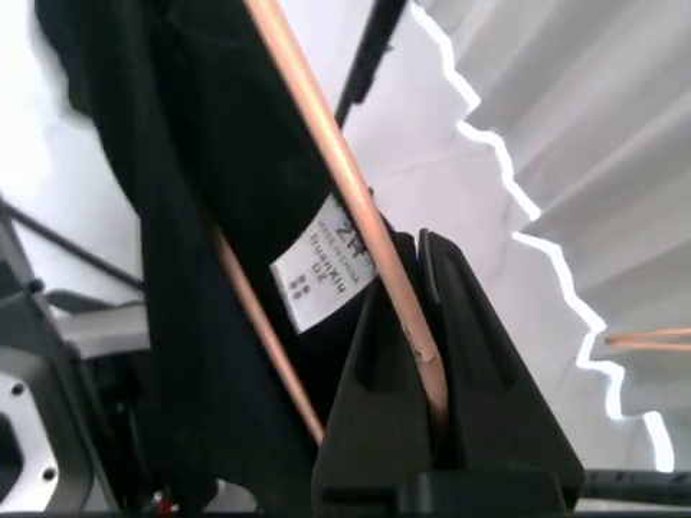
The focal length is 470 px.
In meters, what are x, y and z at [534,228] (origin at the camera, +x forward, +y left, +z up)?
(1.385, -0.575, 0.095)

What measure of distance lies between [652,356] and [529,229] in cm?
48.2

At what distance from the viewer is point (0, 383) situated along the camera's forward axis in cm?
32.7

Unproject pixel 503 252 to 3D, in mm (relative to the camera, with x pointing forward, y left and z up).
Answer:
(1362, -469, 20)

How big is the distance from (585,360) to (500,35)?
38.36 inches

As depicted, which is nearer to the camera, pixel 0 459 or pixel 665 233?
pixel 0 459

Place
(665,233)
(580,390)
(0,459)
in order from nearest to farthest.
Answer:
(0,459), (665,233), (580,390)

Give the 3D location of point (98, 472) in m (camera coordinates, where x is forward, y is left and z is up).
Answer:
(0.334, 0.171, -0.148)

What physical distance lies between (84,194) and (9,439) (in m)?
0.92

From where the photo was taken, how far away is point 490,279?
1.32m

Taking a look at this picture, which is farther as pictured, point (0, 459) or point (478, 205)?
point (478, 205)

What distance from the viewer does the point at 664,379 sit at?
1.17 metres

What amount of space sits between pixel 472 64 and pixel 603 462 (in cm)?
123.5

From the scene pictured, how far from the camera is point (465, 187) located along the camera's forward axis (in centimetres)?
140.8

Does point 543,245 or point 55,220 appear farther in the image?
point 543,245

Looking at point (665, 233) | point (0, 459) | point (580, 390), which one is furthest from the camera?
point (580, 390)

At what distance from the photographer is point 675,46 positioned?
93.0 cm

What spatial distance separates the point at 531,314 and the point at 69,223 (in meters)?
1.20

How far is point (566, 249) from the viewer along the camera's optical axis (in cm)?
136.2

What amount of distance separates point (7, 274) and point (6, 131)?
38.43 inches

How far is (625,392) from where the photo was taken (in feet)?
4.16

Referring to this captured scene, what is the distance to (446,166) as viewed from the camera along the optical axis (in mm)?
1418

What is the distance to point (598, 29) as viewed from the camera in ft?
3.51
